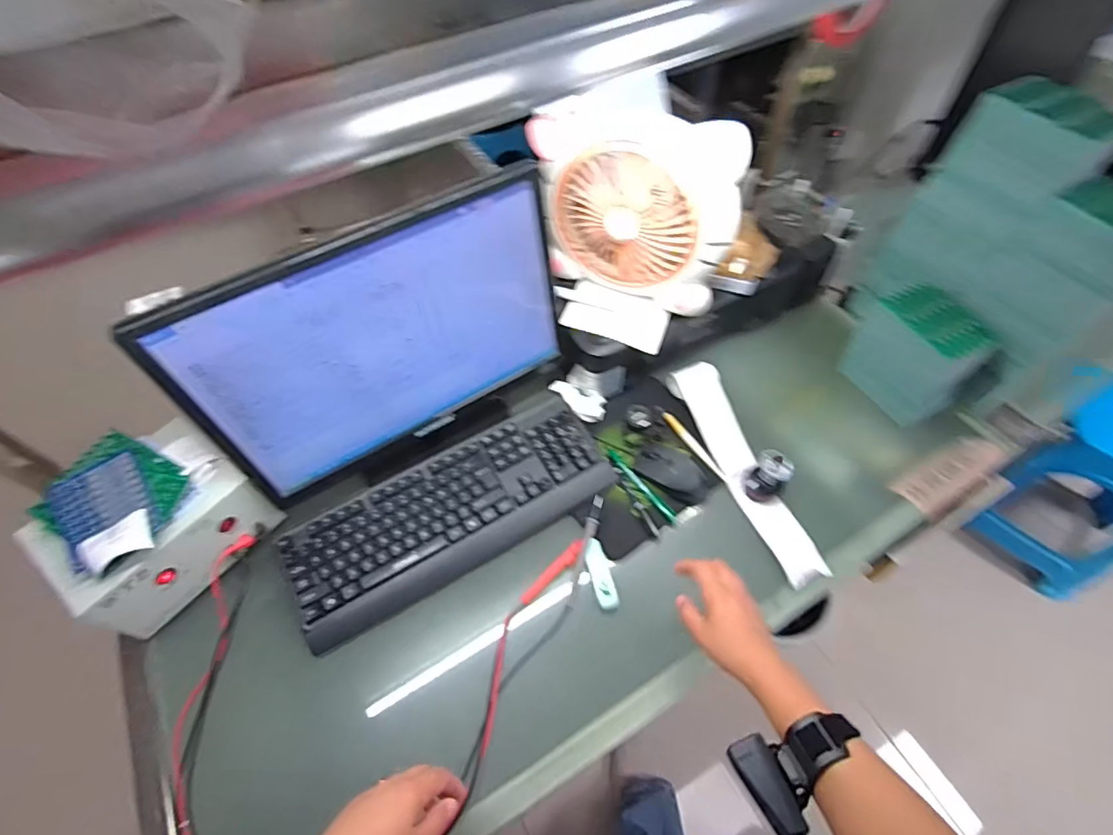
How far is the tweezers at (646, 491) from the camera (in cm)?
74.4
